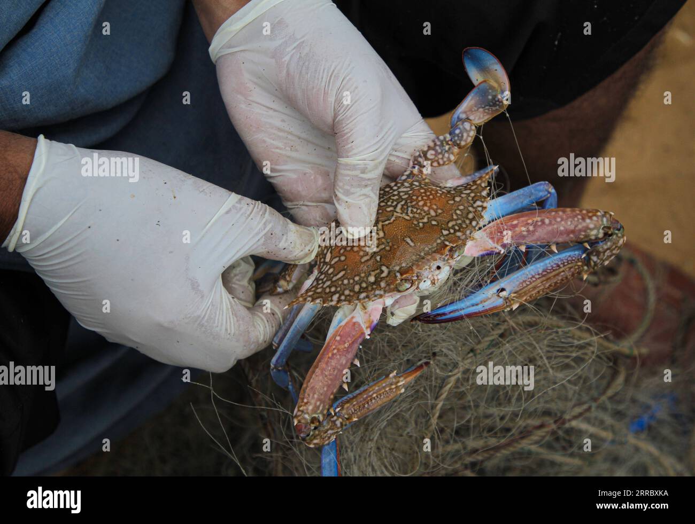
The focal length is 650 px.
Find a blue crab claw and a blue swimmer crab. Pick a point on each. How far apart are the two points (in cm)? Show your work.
Blue crab claw: pixel (532, 279), depth ≈ 35.5 cm
Blue swimmer crab: pixel (427, 259), depth ≈ 33.1 cm
Offset across the image ≈ 6.2 cm
Depth offset = 35.5 - 33.1 = 2.4 cm
Total distance = √(offset across the image² + depth offset²) = √(6.2² + 2.4²) = 6.6 cm
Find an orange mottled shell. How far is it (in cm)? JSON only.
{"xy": [399, 241], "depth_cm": 33.4}
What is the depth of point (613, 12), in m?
0.373
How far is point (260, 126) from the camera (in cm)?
36.7
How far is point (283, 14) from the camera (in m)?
0.351
